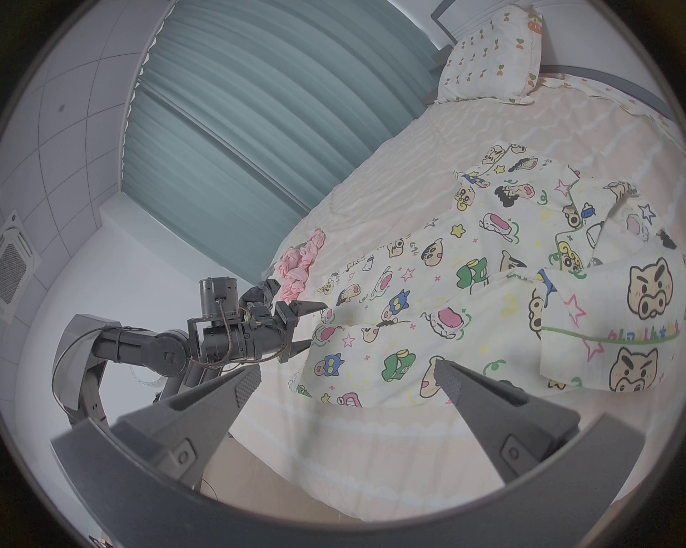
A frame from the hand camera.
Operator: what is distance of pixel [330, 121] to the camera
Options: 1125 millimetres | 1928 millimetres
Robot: 1125 millimetres
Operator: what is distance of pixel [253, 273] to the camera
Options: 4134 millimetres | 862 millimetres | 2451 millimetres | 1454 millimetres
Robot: 2451 millimetres
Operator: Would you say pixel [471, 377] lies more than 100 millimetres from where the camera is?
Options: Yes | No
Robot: No
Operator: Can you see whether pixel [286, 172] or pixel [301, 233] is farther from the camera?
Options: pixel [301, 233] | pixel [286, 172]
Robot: pixel [286, 172]
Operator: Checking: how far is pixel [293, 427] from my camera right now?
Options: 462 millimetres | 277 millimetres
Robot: 277 millimetres
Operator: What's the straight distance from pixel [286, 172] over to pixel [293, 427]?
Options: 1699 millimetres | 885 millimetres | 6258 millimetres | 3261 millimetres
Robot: 1699 millimetres
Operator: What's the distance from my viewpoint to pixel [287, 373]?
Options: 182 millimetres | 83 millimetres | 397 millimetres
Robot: 397 millimetres
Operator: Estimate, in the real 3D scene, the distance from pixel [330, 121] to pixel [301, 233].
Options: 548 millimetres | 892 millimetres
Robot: 892 millimetres
